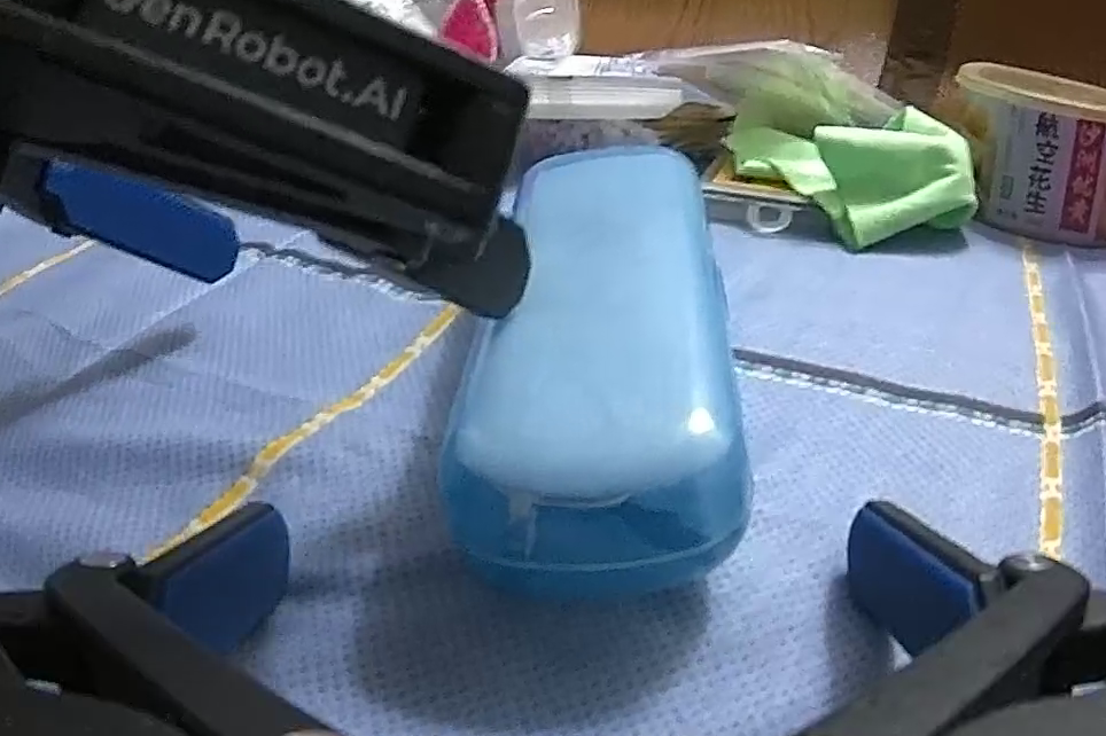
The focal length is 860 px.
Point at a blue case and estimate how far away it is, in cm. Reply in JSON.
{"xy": [597, 472], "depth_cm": 11.6}
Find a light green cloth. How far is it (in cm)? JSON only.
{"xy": [877, 182], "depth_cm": 27.3}
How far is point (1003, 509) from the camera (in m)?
0.156
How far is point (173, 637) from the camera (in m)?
0.071
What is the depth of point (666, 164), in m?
0.196
